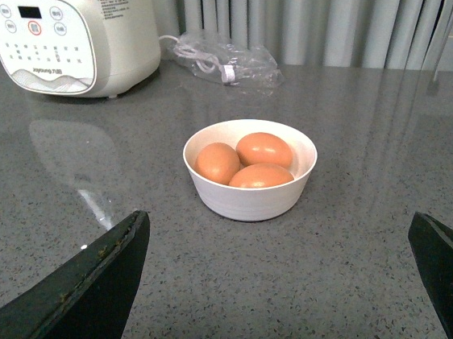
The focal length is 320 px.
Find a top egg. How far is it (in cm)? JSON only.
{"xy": [259, 147], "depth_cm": 30.8}
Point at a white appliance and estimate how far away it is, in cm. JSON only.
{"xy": [72, 25], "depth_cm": 41.1}
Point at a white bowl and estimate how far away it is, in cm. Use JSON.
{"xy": [239, 204], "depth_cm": 25.2}
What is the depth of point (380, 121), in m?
0.453
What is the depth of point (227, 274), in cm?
22.9
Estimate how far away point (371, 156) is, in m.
0.369
